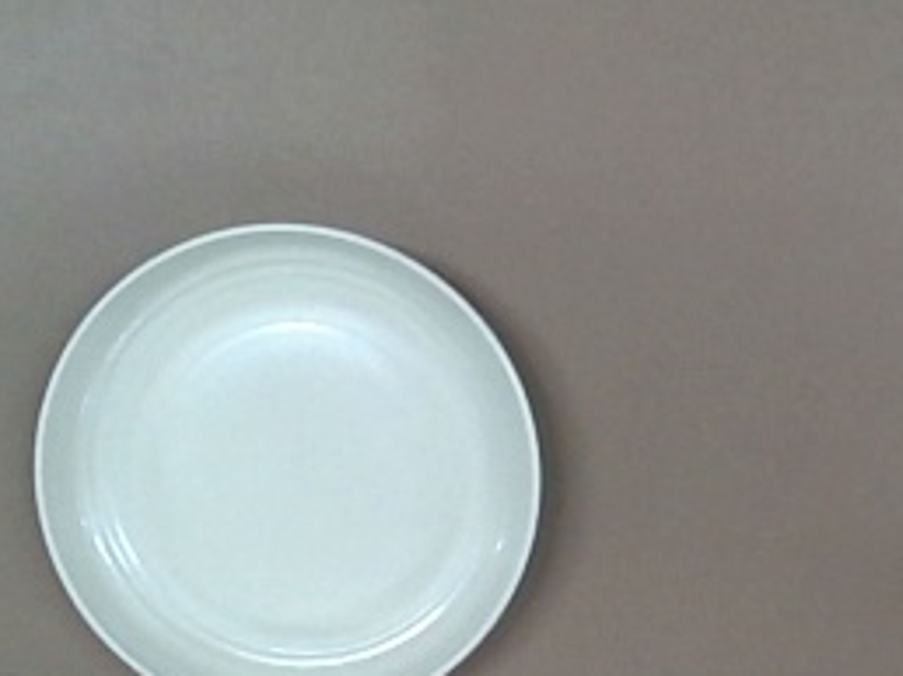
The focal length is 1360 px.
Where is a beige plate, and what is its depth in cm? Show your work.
Position in the image: (288, 474)
Endpoints: (36, 474), (540, 474)
Apparent span = 540 - 36 = 504 px
Real span: about 19.8 cm
Distance from the camera = focal length * real span / apparent span = 1360 * 19.8 / 504 = 53.4 cm
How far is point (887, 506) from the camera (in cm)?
55.1
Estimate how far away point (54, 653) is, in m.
0.563
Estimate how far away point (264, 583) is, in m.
0.554
